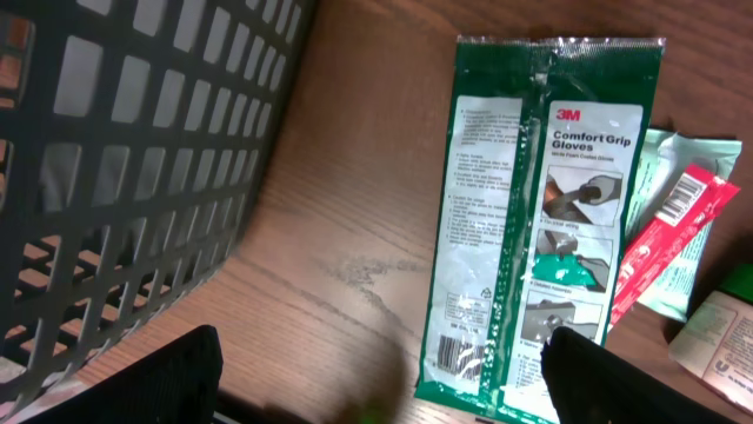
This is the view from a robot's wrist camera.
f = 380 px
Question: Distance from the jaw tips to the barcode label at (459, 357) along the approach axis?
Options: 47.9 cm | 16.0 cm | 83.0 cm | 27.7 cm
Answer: 16.0 cm

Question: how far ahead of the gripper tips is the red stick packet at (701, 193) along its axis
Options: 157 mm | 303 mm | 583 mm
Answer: 157 mm

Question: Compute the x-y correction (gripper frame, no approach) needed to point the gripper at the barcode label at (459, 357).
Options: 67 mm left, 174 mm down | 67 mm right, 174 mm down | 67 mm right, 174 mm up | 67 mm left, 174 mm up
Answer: 67 mm right, 174 mm down

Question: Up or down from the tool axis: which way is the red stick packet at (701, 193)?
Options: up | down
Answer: down

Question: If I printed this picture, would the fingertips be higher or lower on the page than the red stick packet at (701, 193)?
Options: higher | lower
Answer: lower

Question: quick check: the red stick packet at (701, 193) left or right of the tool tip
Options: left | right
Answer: right

